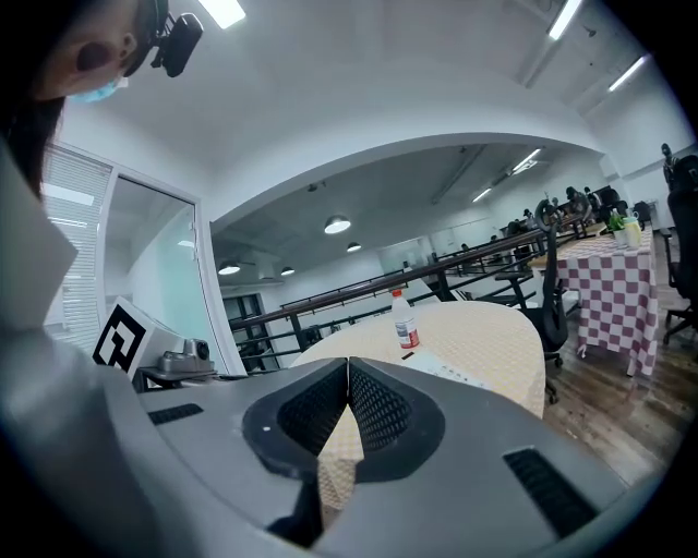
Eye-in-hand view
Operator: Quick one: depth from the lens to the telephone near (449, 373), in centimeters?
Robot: 29.2
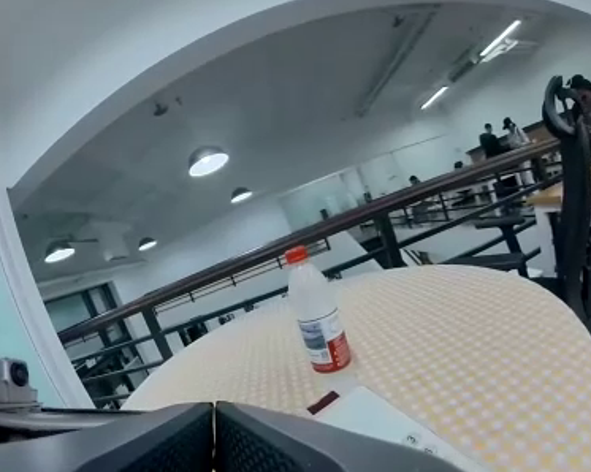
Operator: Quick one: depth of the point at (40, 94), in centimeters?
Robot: 100.7
